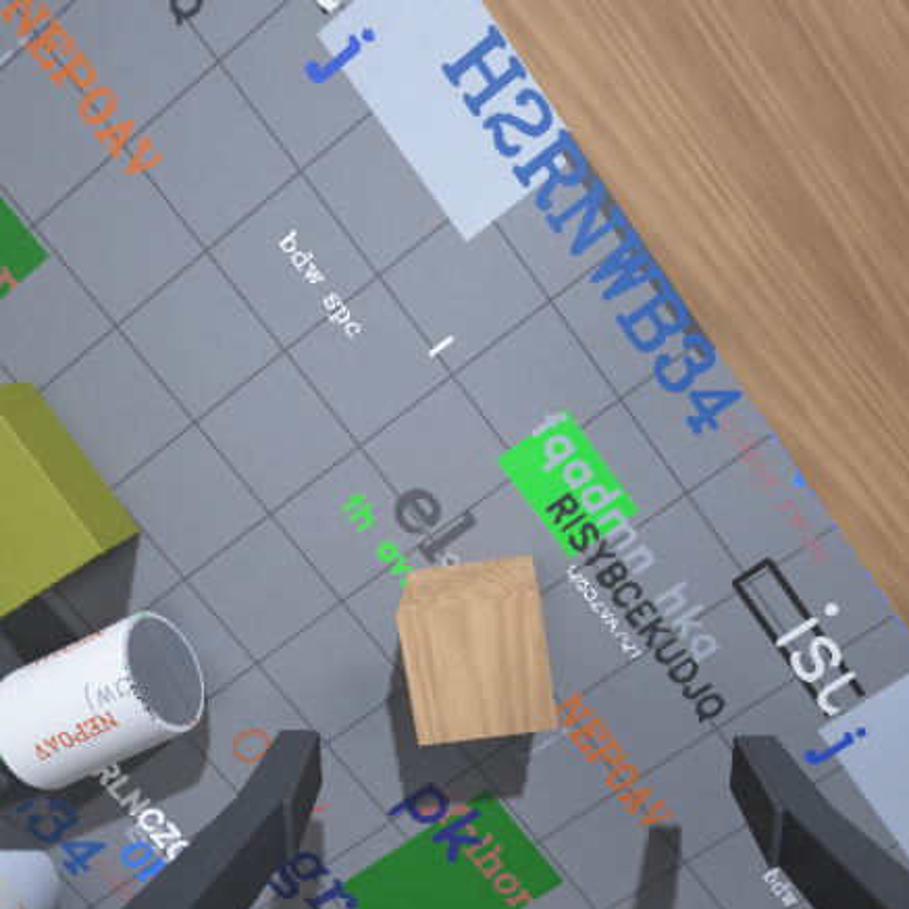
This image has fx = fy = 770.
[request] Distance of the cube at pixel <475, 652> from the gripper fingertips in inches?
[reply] 1.0 inches
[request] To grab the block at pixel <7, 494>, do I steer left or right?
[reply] left
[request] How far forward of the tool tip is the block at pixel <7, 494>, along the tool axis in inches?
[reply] 0.9 inches
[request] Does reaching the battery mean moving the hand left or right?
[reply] left
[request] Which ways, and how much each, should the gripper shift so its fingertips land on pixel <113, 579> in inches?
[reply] left by 4.4 inches, up by 1.0 inches and forward by 1.7 inches
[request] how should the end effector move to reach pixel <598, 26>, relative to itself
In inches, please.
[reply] right by 0.6 inches, up by 6.4 inches and forward by 2.0 inches
